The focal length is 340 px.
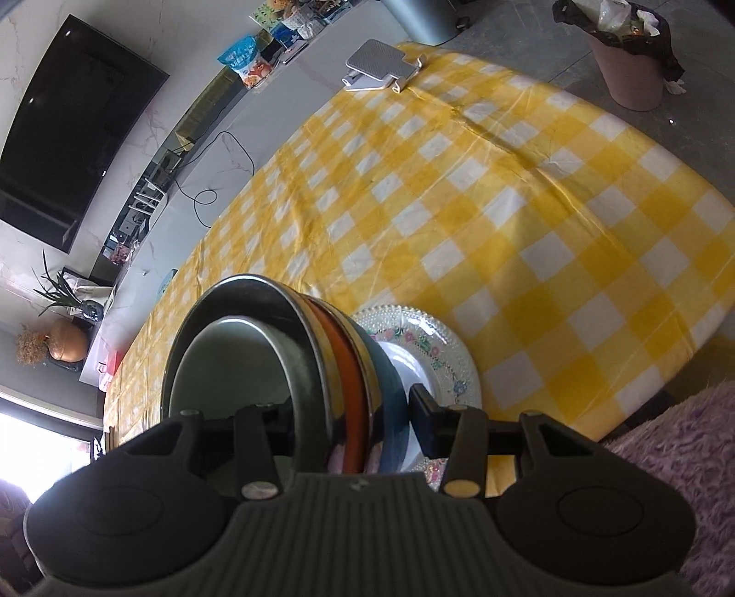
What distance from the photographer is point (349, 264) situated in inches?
12.27

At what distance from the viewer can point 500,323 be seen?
20.5 centimetres

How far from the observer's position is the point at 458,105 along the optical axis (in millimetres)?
297

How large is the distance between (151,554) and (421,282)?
0.789ft

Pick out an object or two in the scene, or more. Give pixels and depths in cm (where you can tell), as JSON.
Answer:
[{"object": "smaller white plate", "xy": [414, 363], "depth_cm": 21.4}, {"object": "purple rug", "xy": [666, 459]}, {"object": "beaded glass plate", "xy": [460, 358]}]

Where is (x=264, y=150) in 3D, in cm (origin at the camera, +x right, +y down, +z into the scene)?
(-43.6, -71.0, 138.6)

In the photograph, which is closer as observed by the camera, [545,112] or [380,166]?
[545,112]

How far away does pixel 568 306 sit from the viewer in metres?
0.181

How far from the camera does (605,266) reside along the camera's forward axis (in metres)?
0.172

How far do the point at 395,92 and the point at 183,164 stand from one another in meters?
1.495

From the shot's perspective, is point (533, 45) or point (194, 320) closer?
point (194, 320)

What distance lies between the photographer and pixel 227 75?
1.279 m

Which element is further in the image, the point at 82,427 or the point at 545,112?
the point at 82,427

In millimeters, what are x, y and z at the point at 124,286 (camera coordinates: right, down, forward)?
(-1322, -129, 1590)

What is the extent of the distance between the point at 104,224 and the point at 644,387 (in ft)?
7.159

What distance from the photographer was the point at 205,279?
1.674 feet

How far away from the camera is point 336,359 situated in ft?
0.355

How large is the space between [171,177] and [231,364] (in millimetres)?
1761
